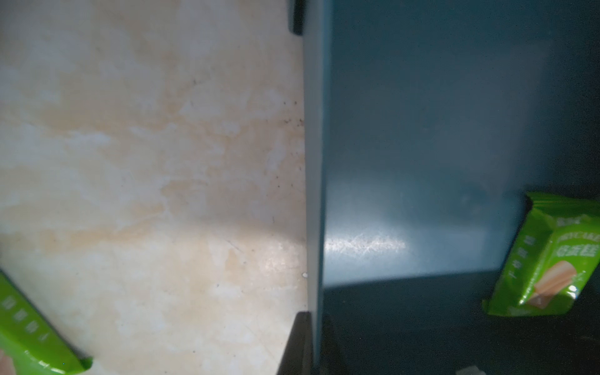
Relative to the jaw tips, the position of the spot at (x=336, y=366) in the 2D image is lower.
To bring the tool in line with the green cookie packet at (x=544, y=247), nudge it right.
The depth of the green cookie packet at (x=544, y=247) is 114 millimeters.
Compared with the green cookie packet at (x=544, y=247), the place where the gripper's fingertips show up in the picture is lower.
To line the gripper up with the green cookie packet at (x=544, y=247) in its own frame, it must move 11 millimeters up.
